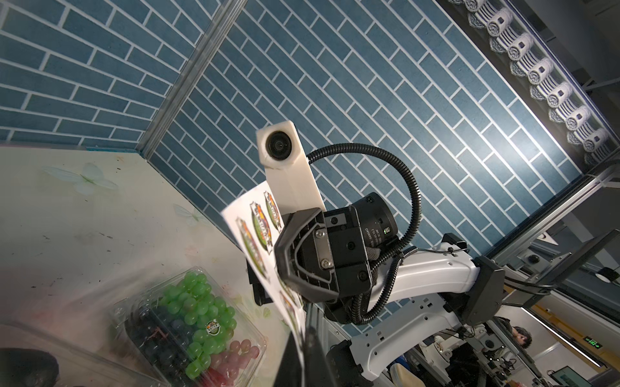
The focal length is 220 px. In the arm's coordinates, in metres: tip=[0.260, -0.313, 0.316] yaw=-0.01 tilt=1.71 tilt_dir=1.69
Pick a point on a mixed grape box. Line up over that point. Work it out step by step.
Mixed grape box: at (194, 318)
Where the gripper would land: below the image
Gap right in the image ≈ -0.014 m
Gap up in the image ≈ 0.188 m
Image right, in the arm's axes = (cos(yaw), sin(yaw)) = (cos(-0.01), sin(-0.01)) = (1.000, -0.010)
Image up, in the arm's axes = (-sin(yaw), cos(yaw)) = (0.010, 1.000)
Move = gap right × image right + gap up × image up = -0.014 × (1.000, -0.010) + 0.188 × (0.010, 1.000) = (-0.012, 0.188) m
Goal = tip + move = (0.260, -0.313) + (-0.012, 0.188) = (0.248, -0.125) m
Length of the move = √((-0.012)² + 0.188²) = 0.188 m
Already lined up (within 0.02 m)? 0.188 ≥ 0.02, so no
